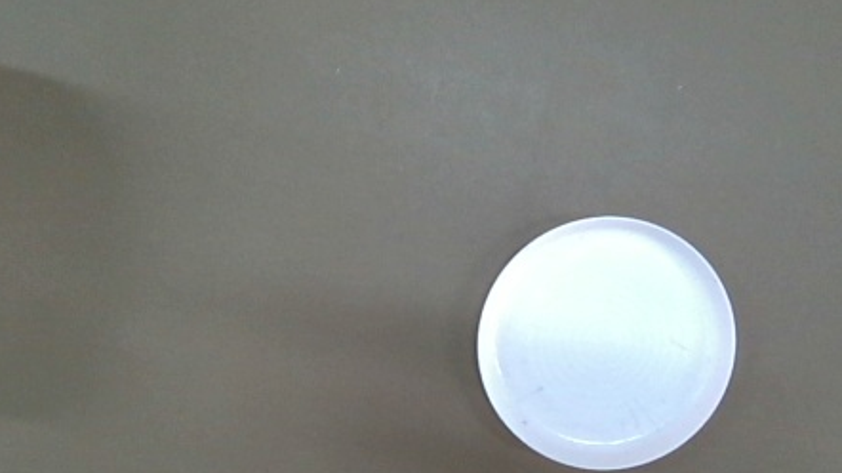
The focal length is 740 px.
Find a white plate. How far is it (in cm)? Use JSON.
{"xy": [606, 329], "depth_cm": 53.7}
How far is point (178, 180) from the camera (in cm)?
53.1
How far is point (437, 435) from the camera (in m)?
0.56
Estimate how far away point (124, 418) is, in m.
0.56
